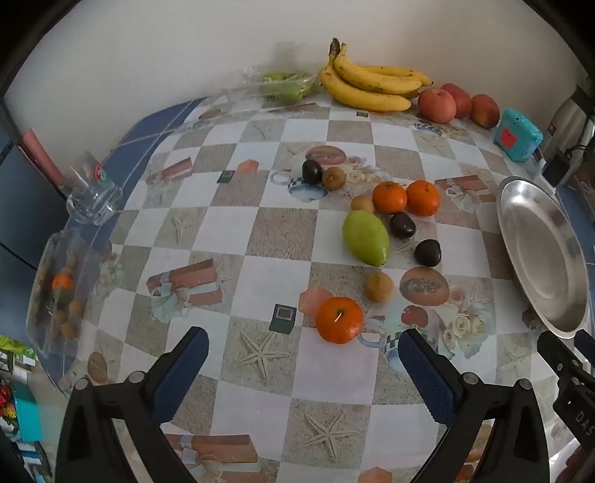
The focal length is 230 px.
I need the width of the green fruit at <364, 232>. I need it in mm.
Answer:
44
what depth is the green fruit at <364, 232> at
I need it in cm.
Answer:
18.4
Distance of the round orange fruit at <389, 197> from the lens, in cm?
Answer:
20.4
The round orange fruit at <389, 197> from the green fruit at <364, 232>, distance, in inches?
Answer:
2.2
